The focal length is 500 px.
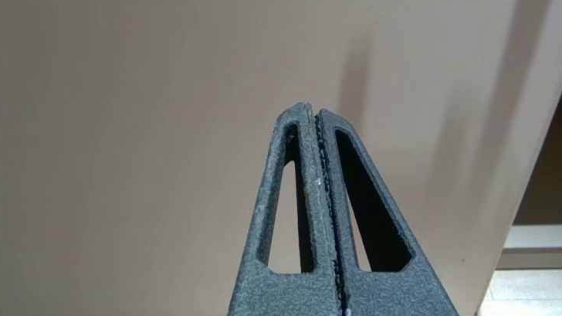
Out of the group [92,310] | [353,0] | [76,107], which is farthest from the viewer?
[92,310]

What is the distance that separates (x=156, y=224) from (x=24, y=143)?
0.20 m

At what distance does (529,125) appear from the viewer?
57.8cm

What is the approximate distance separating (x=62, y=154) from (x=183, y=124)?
15.5cm

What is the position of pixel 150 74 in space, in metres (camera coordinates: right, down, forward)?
(-0.137, -0.087, 0.520)

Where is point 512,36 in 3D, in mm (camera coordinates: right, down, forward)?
(231, -121, 502)

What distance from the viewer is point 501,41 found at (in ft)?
1.66

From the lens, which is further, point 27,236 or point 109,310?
point 109,310

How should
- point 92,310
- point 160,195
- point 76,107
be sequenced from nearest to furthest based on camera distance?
point 76,107, point 160,195, point 92,310

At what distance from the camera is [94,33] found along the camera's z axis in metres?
0.49

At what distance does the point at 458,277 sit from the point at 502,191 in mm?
182

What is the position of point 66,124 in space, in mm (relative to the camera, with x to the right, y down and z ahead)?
(-244, -37, 559)

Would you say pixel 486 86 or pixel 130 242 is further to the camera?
pixel 130 242

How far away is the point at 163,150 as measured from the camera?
58.8 cm

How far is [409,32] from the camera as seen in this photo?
498 millimetres

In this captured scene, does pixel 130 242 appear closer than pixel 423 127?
No

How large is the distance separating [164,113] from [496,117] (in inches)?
14.69

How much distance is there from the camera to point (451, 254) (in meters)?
0.72

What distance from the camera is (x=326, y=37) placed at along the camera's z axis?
1.640 feet

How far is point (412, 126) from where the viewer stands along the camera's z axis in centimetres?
57.2

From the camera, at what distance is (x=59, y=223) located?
26.22 inches

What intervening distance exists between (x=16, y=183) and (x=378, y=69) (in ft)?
1.50

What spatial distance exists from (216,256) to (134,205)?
0.14 meters
